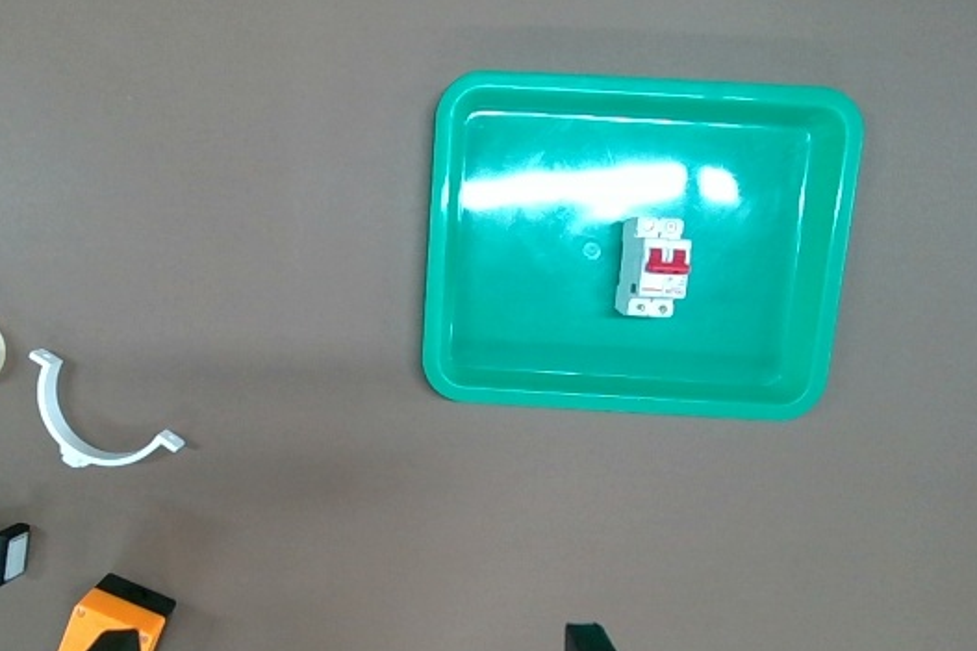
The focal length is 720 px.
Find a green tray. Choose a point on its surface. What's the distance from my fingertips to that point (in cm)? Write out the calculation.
Where the fingertips would meet: pixel (353, 638), depth ≈ 16.4 cm
Green tray: pixel (547, 160), depth ≈ 59.3 cm
Forward = object depth - fingertip depth = 59.3 - 16.4 = 42.9 cm
Right of the fingertips ≈ 13.2 cm
Down from the fingertips ≈ -23.9 cm
Straight-line distance = √(forward² + right² + down²) = √(42.9² + 13.2² + (-23.9)²) = 50.9 cm
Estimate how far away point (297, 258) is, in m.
0.614
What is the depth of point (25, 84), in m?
0.600
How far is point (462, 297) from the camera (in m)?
0.614
